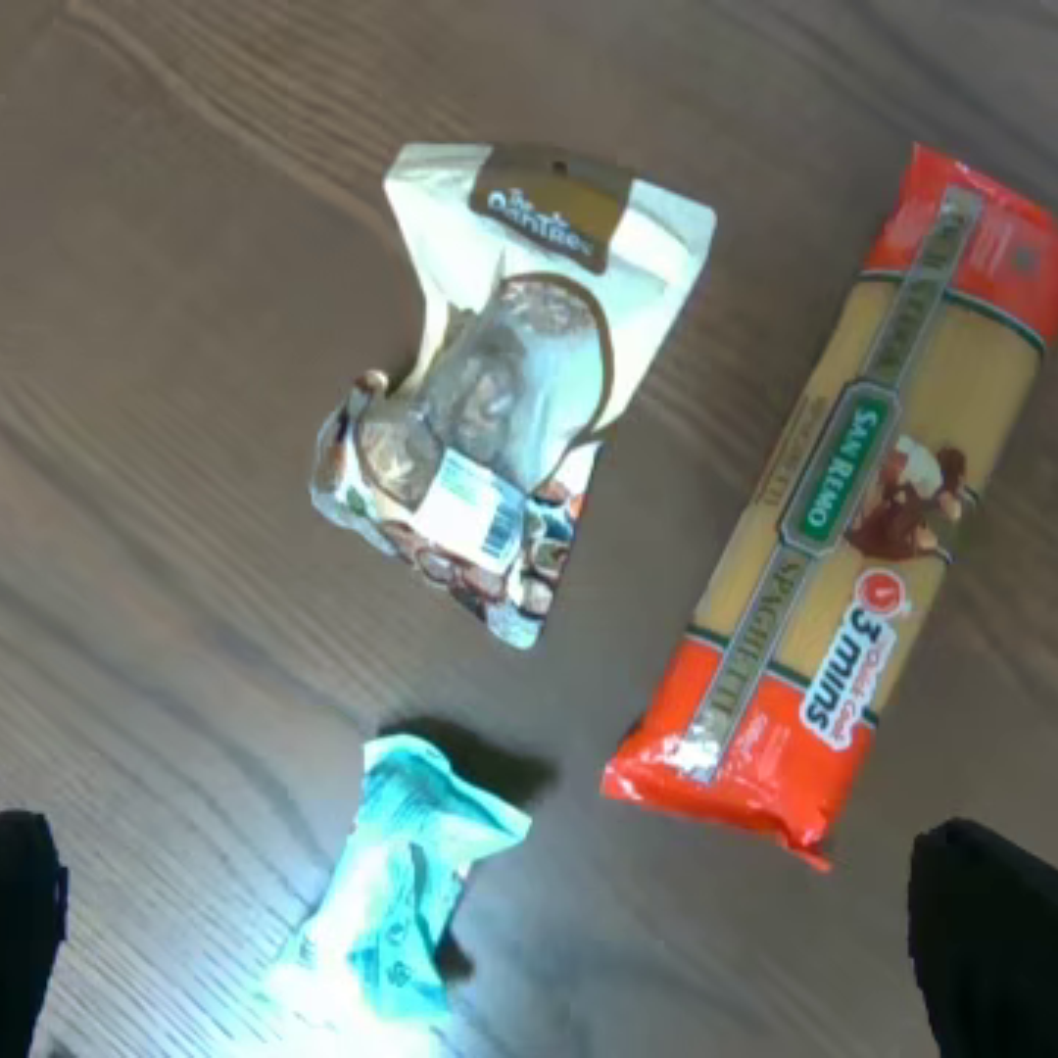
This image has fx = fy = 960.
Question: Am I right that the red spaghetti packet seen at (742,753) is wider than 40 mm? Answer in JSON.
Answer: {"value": true}

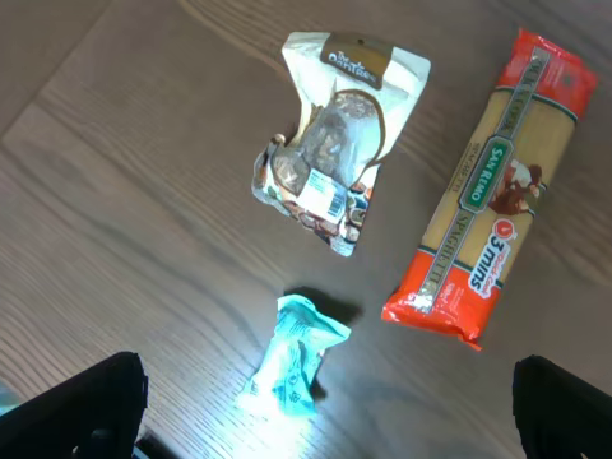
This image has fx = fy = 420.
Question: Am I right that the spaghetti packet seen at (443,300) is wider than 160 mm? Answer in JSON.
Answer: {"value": false}

